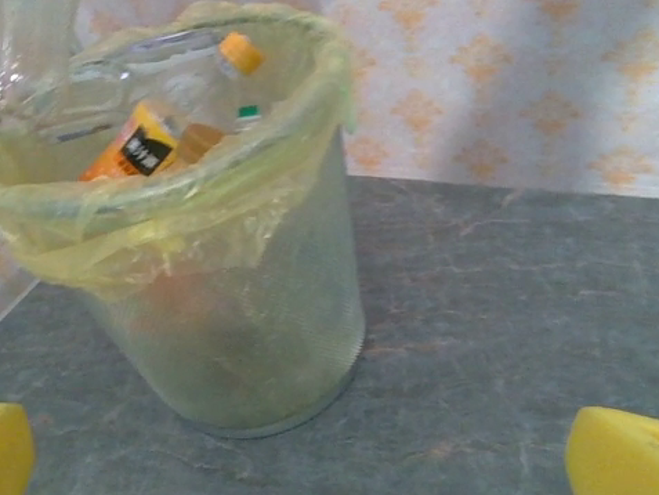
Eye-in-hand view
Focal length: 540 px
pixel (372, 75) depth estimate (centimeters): 62
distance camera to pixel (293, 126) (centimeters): 28
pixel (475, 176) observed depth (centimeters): 66
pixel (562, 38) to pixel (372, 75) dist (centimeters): 20
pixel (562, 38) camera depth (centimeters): 52
